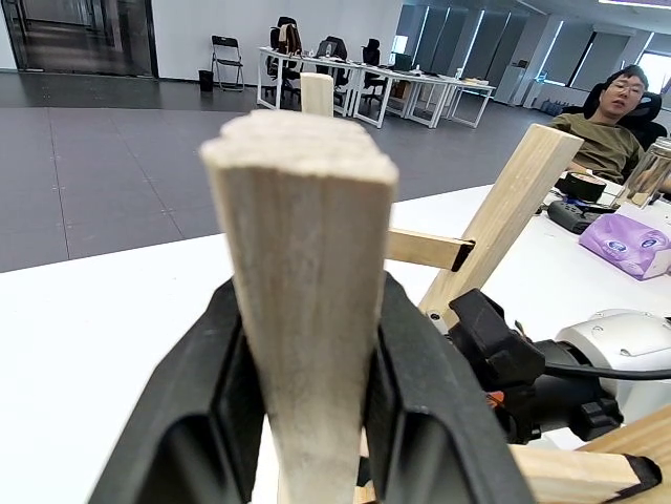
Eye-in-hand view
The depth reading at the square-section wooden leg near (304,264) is 52 mm.
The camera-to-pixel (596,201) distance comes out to 859 mm.
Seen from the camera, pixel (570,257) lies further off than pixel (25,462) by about 419 mm.
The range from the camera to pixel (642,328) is 209 mm.
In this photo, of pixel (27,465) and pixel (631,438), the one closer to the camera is pixel (631,438).
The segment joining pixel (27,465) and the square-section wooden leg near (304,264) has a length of 284 mm.
